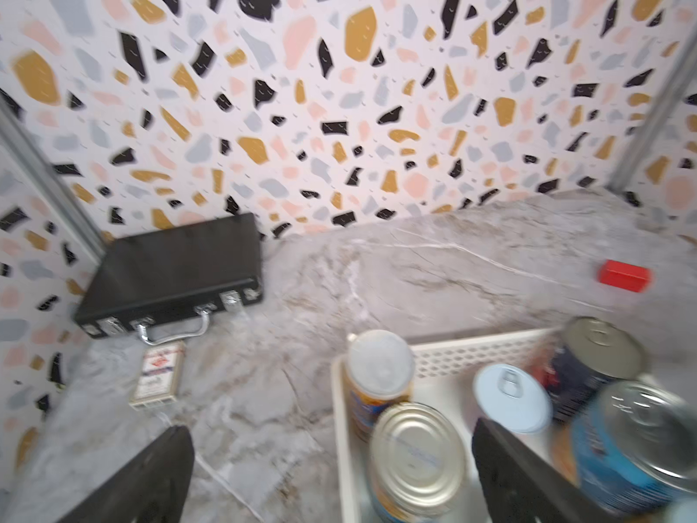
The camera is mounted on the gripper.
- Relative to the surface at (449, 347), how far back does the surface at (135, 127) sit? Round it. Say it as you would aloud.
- Thirteen centimetres
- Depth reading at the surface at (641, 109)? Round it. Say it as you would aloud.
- Sixty-eight centimetres
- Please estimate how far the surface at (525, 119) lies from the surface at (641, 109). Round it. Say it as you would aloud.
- Twenty-seven centimetres
